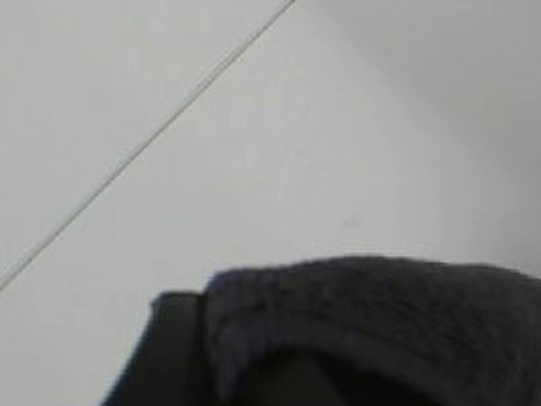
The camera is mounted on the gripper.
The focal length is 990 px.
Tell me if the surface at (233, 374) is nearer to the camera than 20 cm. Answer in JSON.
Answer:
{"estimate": true}
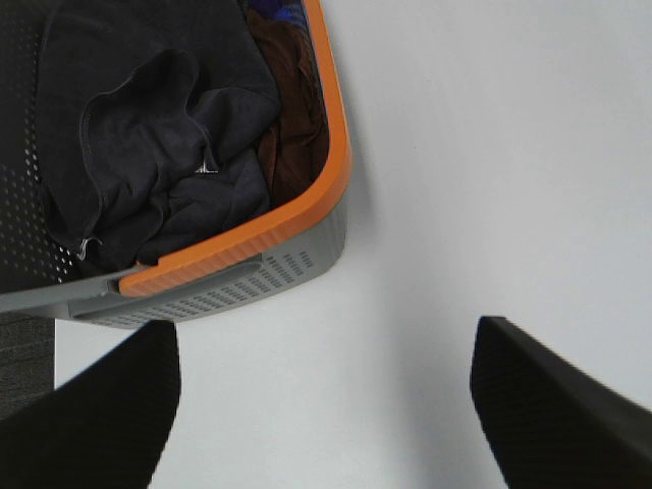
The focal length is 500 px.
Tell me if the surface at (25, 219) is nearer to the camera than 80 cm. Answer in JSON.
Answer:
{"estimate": true}
